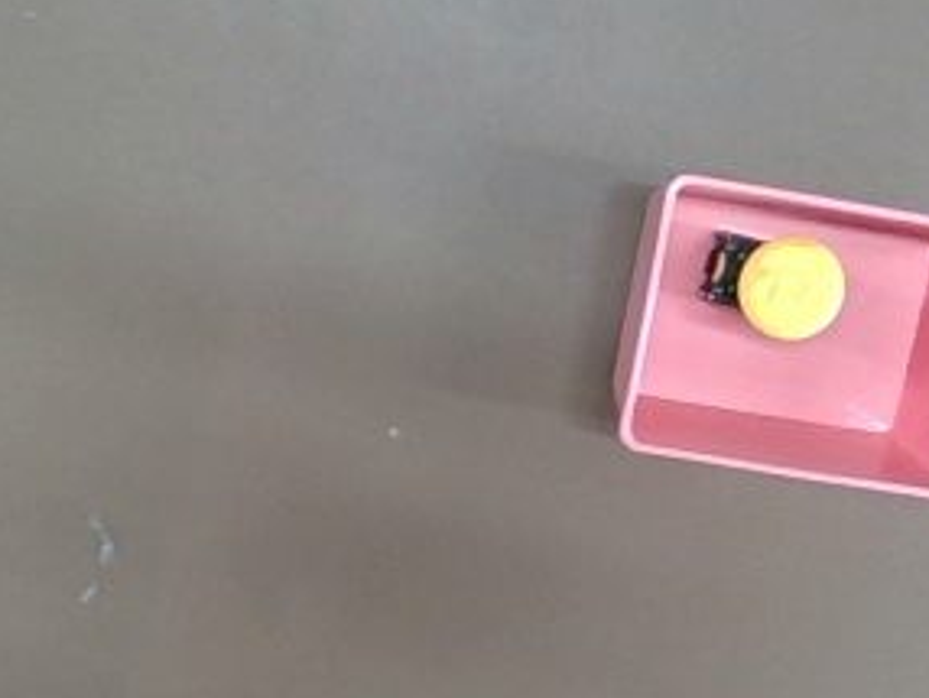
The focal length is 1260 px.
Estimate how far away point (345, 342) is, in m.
0.56
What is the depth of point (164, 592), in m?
0.58
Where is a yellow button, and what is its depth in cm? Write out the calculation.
Pixel: (784, 287)
Opposite edges: (753, 249), (827, 323)
Size in pixels = √((827 - 753)² + (323 - 249)²) = 105 px
Physical size ≈ 3.9 cm
Depth = focal length · physical size / size in pixels = 1260 · 3.9 / 105 = 46.8 cm
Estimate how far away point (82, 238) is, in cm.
54.9
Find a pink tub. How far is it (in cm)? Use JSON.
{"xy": [888, 436], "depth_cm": 56.1}
